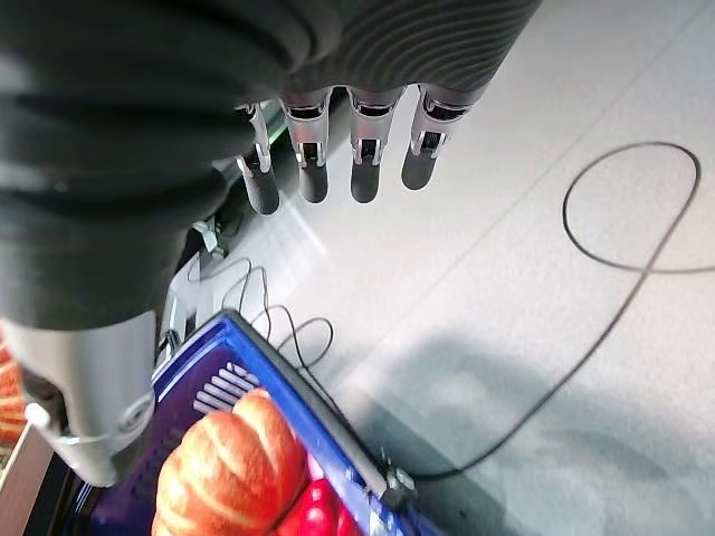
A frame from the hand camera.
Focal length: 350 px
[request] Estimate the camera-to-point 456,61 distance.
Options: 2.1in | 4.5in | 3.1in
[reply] 3.1in
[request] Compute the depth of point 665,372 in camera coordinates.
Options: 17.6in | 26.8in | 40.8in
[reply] 17.6in
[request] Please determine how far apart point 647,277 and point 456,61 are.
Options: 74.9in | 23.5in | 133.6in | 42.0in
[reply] 23.5in
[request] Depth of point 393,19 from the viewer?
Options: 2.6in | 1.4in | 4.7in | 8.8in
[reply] 2.6in
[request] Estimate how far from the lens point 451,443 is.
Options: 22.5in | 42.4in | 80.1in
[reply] 22.5in
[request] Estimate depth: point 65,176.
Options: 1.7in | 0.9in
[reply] 1.7in
